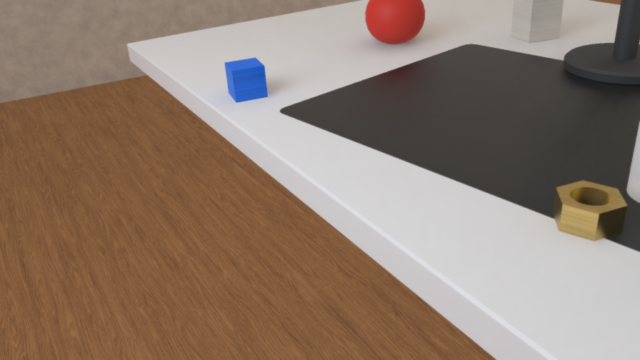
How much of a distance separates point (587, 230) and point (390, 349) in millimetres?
963

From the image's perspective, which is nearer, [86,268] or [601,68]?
[601,68]

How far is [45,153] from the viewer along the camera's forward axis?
2.351 metres

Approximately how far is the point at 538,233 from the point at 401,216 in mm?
91

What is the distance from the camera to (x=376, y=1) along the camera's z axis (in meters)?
0.786

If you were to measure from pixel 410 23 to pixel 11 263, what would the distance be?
1.391 m

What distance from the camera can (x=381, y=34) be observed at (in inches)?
31.39

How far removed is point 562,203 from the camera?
38.2 cm

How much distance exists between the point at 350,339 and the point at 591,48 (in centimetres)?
83.5

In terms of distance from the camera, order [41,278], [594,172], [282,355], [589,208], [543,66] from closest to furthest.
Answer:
[589,208] < [594,172] < [543,66] < [282,355] < [41,278]

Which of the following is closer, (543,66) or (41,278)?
(543,66)

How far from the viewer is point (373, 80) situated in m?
0.691

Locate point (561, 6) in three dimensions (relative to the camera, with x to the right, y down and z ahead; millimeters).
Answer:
(312, -225, 776)

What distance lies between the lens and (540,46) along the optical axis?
769mm

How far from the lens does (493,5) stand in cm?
100.3

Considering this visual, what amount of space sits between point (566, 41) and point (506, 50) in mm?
87

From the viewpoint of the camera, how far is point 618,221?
378 mm

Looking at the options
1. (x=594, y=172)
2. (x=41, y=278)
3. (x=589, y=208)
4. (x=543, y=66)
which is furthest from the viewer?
(x=41, y=278)

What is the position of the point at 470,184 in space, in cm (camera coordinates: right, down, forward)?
(11.4, 0.4, 45.5)

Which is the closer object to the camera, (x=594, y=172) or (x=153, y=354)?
(x=594, y=172)

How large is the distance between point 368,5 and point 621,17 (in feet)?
1.010

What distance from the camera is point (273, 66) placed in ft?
2.511

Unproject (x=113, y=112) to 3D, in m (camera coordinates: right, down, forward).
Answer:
(-0.941, -0.307, 2.729)
